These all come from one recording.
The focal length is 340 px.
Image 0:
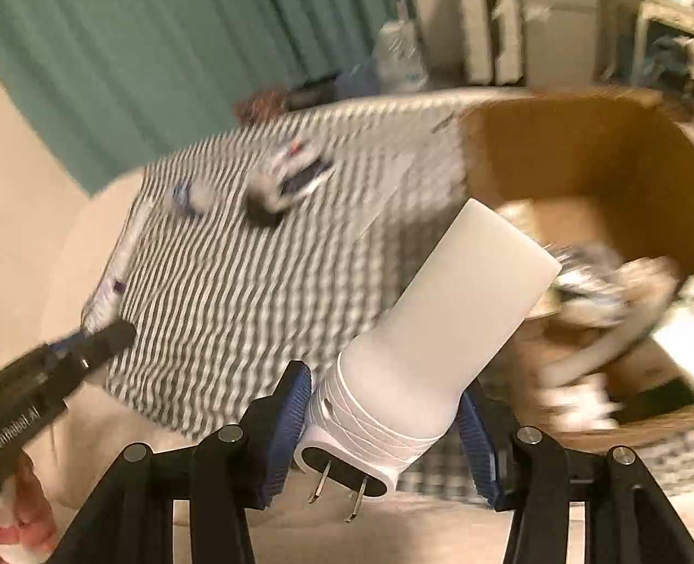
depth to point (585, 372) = 7.9 inches.
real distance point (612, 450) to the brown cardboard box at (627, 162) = 13.7 inches.
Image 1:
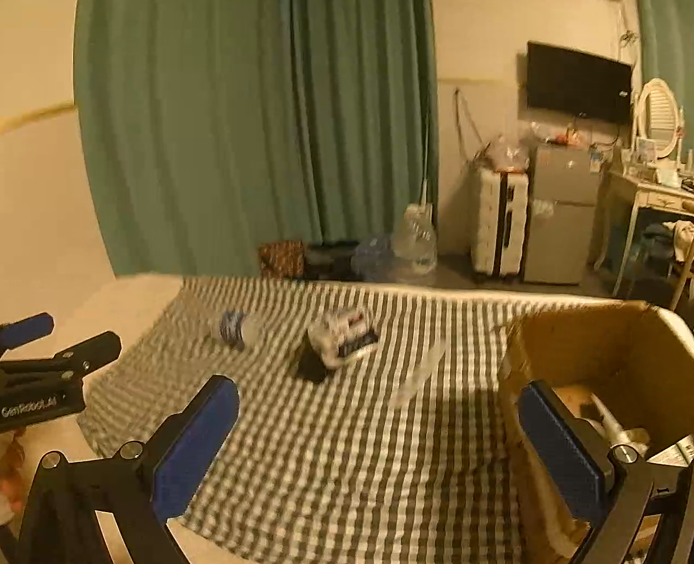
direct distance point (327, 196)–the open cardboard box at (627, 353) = 83.6 inches.
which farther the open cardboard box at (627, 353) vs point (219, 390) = The open cardboard box at (627, 353).
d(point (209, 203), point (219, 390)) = 55.4 inches.
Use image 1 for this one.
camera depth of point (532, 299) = 23.0 inches.
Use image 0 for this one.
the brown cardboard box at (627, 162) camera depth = 9.9 inches.
